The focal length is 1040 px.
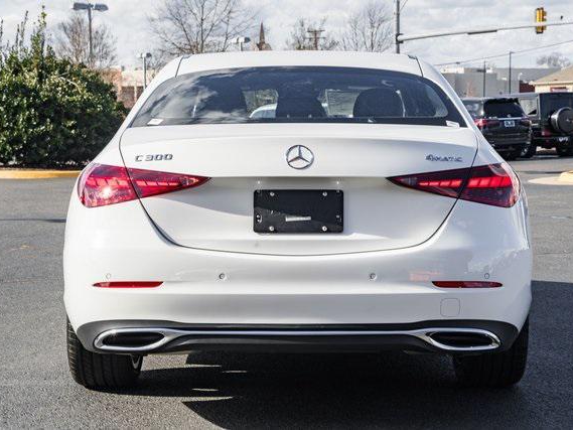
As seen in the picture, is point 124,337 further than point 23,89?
No

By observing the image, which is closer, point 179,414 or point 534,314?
point 179,414

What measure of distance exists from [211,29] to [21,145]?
27511mm

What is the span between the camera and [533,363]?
18.6 ft

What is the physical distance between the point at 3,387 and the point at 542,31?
32.5m

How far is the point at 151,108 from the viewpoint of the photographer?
4.87 metres

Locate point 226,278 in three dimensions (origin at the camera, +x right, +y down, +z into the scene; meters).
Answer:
(-0.24, 0.25, 4.11)

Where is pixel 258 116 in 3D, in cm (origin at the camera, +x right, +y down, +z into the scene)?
(-13, -45, 472)

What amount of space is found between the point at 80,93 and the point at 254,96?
19.3m

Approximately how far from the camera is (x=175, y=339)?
4203 millimetres

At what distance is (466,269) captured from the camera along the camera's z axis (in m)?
4.16

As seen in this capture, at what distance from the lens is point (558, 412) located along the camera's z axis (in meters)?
4.75

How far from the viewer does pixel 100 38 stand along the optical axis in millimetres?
68979

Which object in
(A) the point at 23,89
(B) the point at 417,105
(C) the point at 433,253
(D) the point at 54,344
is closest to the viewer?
(C) the point at 433,253

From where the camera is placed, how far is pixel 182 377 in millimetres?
5403

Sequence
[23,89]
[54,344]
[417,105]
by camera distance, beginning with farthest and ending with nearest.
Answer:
[23,89]
[54,344]
[417,105]

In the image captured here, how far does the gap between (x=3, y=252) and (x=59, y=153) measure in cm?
1346

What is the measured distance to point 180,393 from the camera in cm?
507

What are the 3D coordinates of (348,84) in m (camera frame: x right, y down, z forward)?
(0.31, -0.66, 5.21)

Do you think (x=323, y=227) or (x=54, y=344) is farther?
(x=54, y=344)

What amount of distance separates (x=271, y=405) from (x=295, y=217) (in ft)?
3.75

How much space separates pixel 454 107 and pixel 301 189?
43.3 inches

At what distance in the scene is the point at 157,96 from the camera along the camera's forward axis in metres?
5.02
